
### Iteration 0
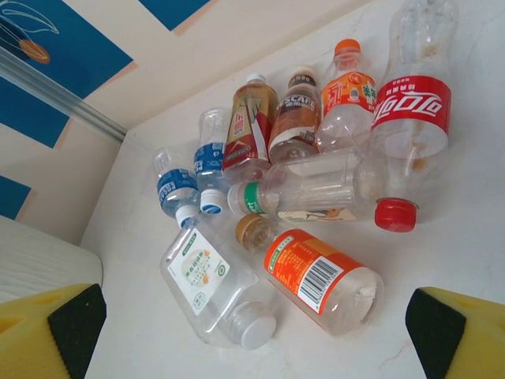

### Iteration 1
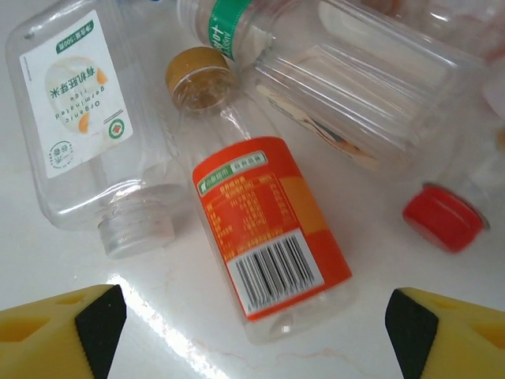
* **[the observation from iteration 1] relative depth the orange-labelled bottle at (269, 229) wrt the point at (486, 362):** 75 mm.
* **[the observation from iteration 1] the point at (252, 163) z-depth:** 142 mm.
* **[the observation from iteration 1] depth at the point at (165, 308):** 200 mm.
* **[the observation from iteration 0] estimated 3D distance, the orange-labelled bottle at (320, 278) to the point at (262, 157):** 160 mm.
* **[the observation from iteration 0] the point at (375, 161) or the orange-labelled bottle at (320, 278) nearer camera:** The orange-labelled bottle at (320, 278).
